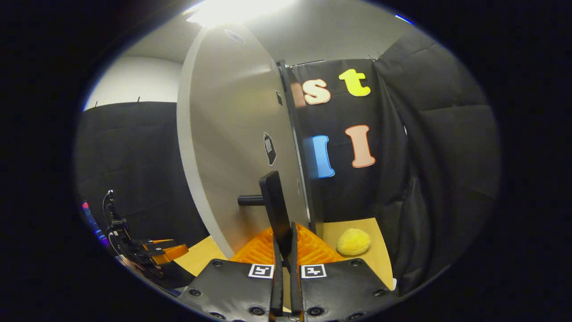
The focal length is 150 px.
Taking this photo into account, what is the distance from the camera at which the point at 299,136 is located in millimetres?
398

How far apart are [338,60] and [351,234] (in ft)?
4.667

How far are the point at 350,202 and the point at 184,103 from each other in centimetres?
106.6

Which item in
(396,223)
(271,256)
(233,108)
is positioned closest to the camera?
(271,256)

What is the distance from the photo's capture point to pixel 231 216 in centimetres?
10.6

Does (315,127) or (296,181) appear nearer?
(296,181)

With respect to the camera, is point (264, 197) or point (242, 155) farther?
point (242, 155)

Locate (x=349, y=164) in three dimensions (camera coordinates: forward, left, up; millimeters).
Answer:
(917, -423, -2)

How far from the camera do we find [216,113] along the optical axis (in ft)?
0.347

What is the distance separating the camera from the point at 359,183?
91.0 centimetres

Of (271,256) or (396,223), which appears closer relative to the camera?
(271,256)

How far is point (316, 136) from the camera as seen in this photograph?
93.7 cm

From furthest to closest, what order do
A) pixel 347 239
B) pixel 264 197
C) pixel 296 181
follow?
1. pixel 347 239
2. pixel 296 181
3. pixel 264 197

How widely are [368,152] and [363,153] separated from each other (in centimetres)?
3.9

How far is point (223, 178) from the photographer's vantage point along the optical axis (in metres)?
0.108

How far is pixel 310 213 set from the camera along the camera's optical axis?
17.61 inches

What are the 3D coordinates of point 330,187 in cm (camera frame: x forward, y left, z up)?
(94.4, -29.0, -17.9)

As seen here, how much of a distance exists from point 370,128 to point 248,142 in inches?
39.21

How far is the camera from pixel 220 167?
0.107 m

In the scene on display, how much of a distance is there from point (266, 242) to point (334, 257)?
2.19 inches

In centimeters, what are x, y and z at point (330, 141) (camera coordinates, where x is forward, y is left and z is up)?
(92.9, -29.2, 17.3)

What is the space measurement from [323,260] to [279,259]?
1.16 inches

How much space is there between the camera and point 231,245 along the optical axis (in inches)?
3.72
